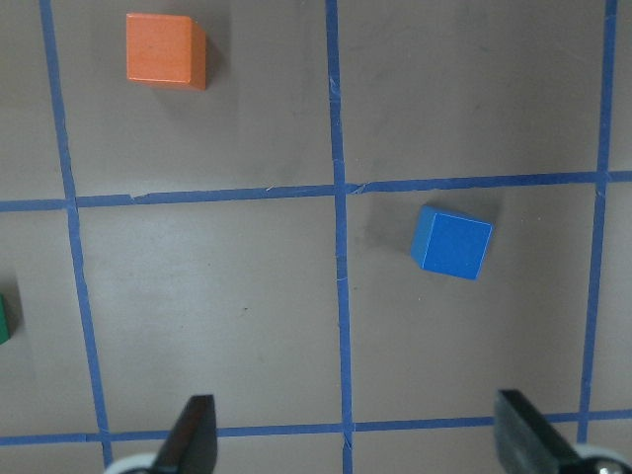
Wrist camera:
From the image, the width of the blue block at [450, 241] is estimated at 62 millimetres.
